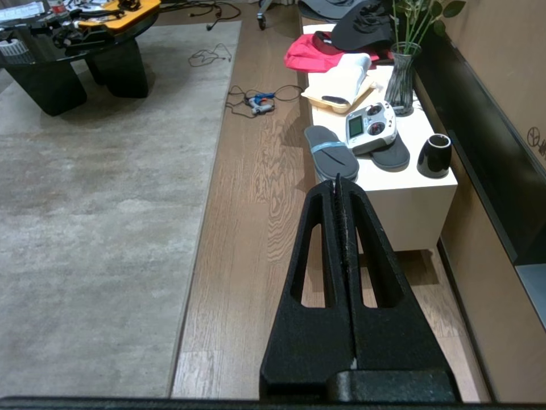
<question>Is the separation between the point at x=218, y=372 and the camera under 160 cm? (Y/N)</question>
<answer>Y.</answer>
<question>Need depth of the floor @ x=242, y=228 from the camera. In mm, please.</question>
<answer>1460</answer>
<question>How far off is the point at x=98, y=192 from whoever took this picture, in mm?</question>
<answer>1685</answer>
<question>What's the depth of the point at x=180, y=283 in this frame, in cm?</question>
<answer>131.8</answer>
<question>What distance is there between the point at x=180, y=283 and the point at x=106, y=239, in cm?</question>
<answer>39.6</answer>
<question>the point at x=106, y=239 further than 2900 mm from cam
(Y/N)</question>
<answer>N.</answer>
